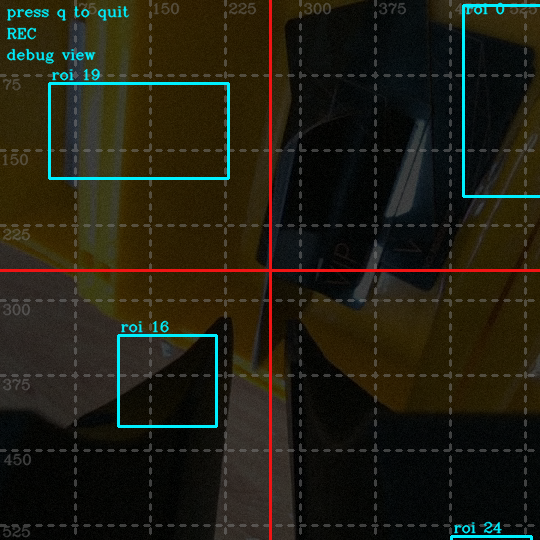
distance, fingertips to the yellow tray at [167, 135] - 2.7 in
